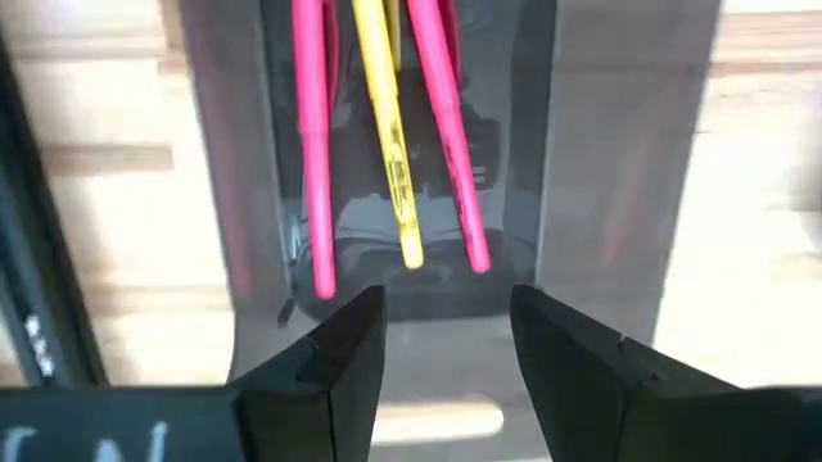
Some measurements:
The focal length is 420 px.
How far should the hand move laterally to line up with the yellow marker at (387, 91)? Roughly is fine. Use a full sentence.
I need to move sideways to line up with the yellow marker at (387, 91), and the move is 21 millimeters to the left.
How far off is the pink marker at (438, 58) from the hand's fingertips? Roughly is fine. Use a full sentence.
The pink marker at (438, 58) sits 98 millimeters from the gripper's fingertips.
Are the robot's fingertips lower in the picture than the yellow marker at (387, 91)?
Yes.
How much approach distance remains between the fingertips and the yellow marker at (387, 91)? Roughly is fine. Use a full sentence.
The fingertips would come level with the yellow marker at (387, 91) after a forward move of 76 millimeters.
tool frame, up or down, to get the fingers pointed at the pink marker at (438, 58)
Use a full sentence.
For pointing at the pink marker at (438, 58), the required vertical shift in the gripper's frame is up.
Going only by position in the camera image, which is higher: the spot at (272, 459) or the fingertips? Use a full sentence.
In the camera image, the fingertips appear higher than the spot at (272, 459).
